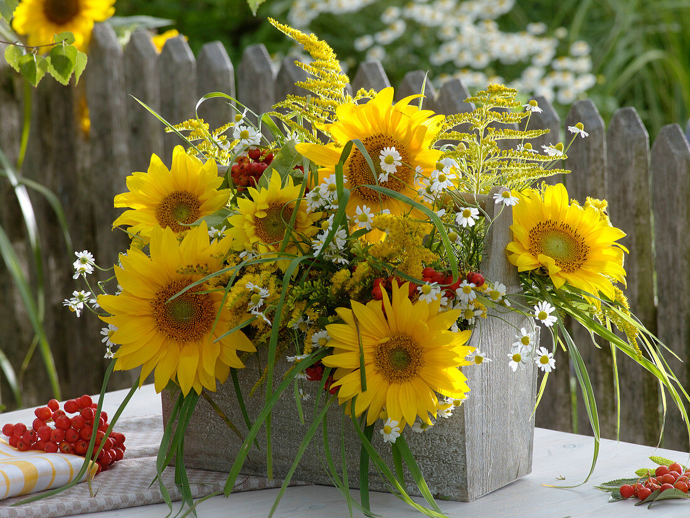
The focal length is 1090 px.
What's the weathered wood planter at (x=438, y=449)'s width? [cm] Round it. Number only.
33

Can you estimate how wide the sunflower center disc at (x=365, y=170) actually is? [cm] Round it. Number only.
6

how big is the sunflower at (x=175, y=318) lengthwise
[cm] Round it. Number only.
15

